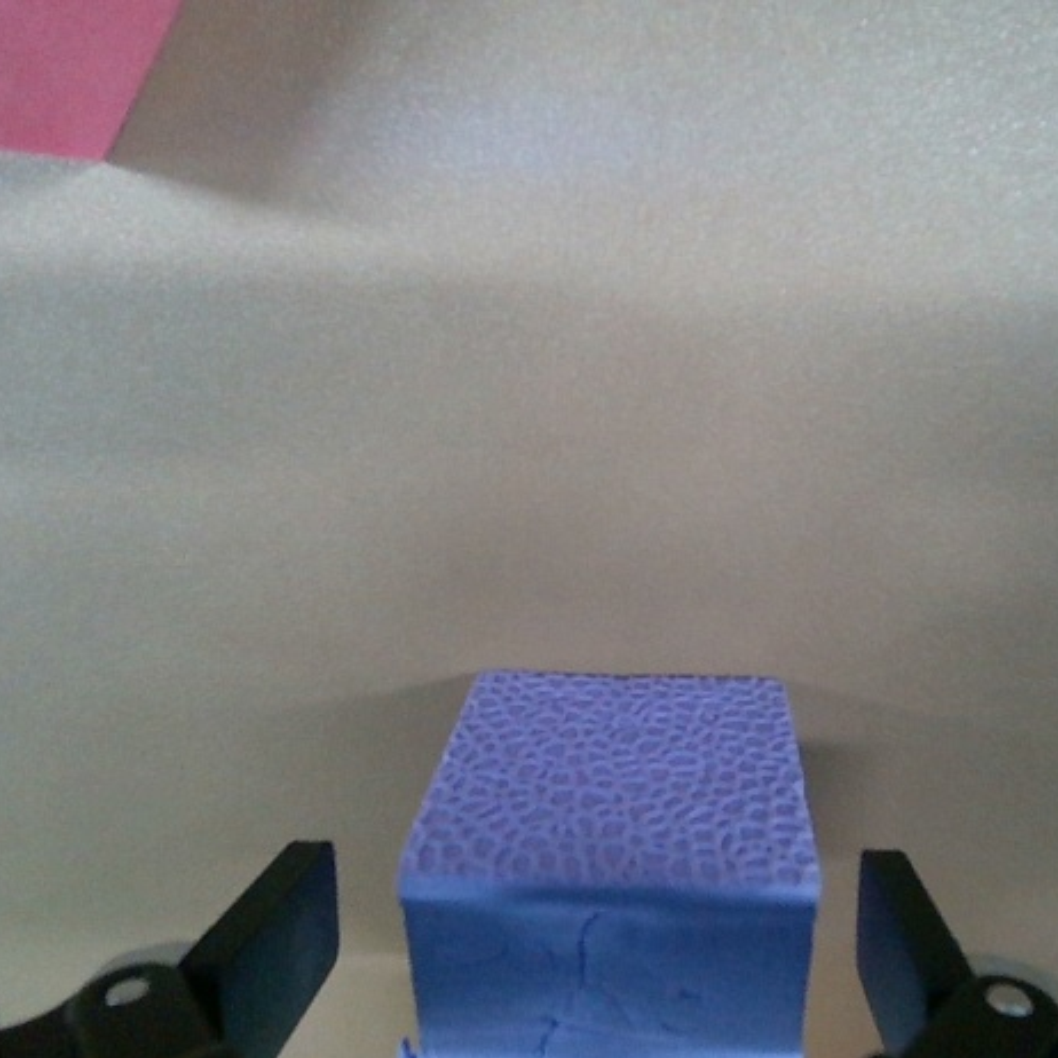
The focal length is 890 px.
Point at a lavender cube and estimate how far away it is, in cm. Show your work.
Pixel: (610, 875)
Endpoints: (399, 885), (818, 885)
Size in the image = 818 − 399 = 419 px
Real size ≈ 5.6 cm
Distance from the camera = focal length × real size / size in the image = 890 × 5.6 / 419 = 11.9 cm
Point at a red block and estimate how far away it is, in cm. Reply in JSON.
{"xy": [14, 74], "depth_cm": 11.3}
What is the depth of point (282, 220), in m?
0.143
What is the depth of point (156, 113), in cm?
13.8
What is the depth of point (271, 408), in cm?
15.5
